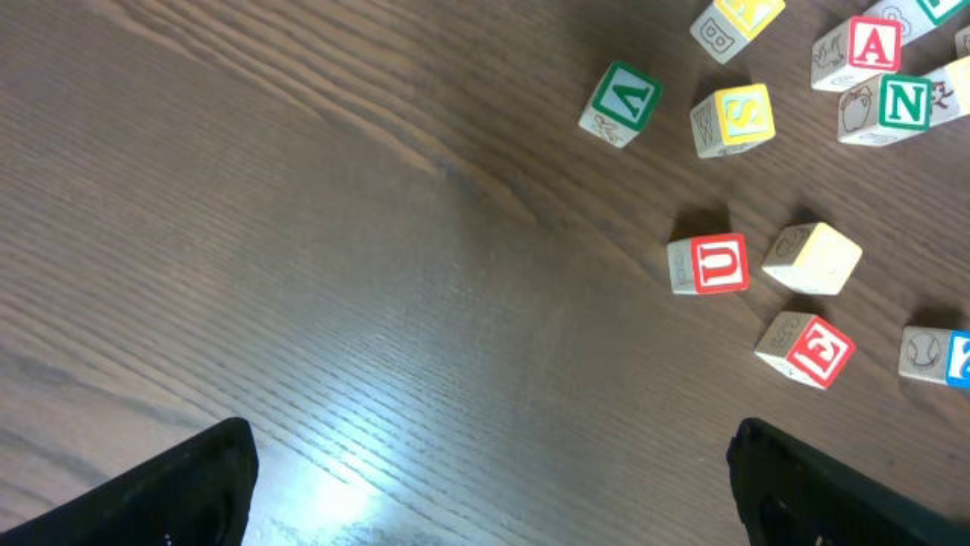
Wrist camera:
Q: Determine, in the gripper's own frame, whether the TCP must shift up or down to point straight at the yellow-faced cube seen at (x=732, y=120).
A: Up.
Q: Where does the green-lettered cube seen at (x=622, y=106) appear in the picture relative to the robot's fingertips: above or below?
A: Above.
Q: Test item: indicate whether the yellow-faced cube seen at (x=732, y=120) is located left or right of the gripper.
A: Right.
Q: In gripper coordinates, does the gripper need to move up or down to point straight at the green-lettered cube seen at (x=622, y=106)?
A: Up.
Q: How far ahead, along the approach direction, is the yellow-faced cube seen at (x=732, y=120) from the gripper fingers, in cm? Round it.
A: Approximately 20 centimetres.
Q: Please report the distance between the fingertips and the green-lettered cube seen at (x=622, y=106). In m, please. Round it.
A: Approximately 0.22 metres.
